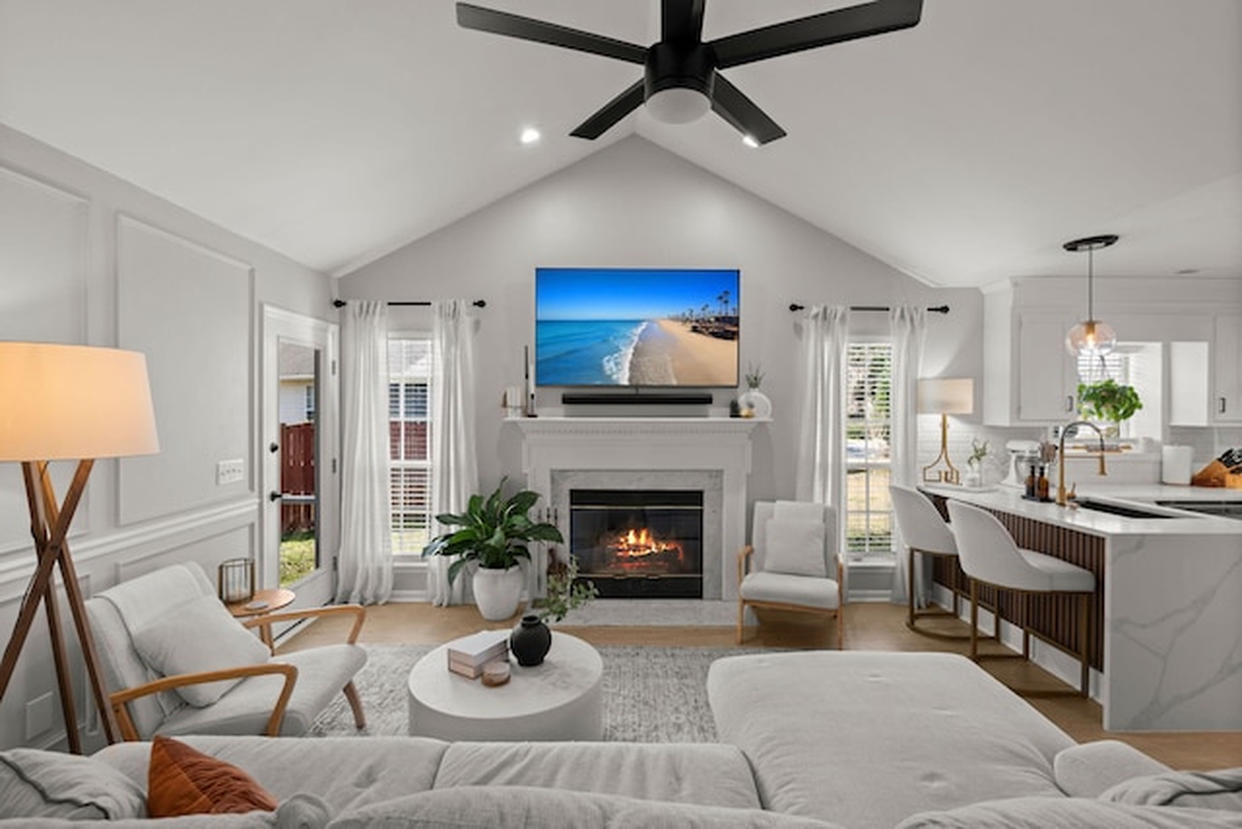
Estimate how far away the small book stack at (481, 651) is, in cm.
234.2
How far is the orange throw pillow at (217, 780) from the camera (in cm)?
111.9
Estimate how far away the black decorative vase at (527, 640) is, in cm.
235.2
